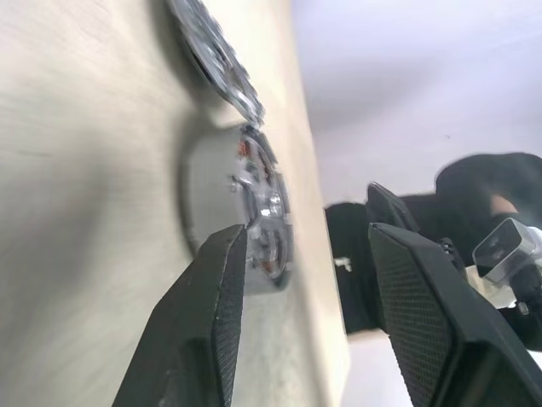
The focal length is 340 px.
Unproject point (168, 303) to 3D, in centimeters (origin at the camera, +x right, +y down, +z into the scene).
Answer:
(-2.0, 2.0, 6.6)

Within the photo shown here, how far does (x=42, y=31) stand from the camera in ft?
0.333

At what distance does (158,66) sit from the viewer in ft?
0.526

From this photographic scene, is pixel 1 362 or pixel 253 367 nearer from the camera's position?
pixel 1 362

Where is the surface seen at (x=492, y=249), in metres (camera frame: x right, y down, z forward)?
(0.163, 0.034, 0.244)

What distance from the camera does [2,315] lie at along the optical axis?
3.02 inches

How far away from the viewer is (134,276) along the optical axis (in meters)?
0.117

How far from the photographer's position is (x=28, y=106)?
0.303 ft

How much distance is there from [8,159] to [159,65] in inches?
3.78

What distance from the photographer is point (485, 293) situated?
0.250 meters

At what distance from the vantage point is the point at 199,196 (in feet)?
0.480

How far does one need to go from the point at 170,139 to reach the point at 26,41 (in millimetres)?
68

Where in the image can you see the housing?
(255, 212)

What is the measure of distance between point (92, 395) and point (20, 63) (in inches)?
3.71

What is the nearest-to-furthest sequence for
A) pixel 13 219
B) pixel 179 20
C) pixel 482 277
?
pixel 13 219 → pixel 179 20 → pixel 482 277

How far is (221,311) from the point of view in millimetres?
68

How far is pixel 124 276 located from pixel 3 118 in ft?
0.189

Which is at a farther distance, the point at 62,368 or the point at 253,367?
the point at 253,367
